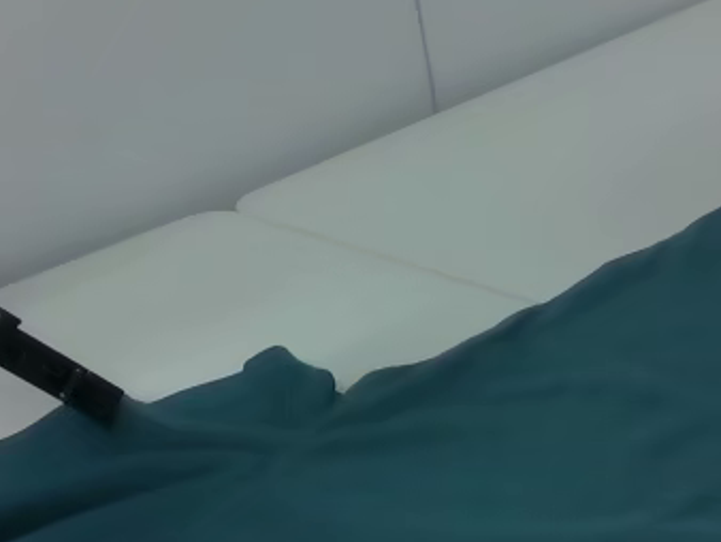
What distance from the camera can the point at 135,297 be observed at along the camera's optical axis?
0.78 meters

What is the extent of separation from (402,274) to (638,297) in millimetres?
149

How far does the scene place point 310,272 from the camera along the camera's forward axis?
2.485ft

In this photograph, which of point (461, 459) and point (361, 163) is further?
point (361, 163)

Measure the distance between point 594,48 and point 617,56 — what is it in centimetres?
5.3

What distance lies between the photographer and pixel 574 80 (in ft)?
3.32

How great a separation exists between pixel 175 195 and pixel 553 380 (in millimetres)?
433

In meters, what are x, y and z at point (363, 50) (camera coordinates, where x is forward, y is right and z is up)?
(0.978, 0.002, 0.165)

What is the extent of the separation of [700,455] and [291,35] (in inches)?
21.42

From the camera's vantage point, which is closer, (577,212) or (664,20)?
(577,212)

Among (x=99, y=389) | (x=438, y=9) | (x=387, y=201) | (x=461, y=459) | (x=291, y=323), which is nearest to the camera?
(x=461, y=459)

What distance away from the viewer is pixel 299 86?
956mm

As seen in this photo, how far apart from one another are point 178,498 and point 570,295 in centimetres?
22.7

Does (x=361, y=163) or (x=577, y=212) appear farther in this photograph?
(x=361, y=163)

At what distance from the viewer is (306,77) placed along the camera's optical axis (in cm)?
95.8

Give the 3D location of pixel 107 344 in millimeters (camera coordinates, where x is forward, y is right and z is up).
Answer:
(721, -142, -41)

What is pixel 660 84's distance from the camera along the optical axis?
3.129 ft

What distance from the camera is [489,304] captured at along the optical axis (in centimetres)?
66.2

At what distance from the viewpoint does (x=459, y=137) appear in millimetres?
941

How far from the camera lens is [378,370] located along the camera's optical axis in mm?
606

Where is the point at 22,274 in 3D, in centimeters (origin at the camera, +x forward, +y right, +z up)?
(88.0, -23.1, -0.2)

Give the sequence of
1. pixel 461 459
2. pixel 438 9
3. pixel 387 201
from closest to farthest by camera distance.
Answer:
1. pixel 461 459
2. pixel 387 201
3. pixel 438 9

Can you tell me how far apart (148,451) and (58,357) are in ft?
0.20
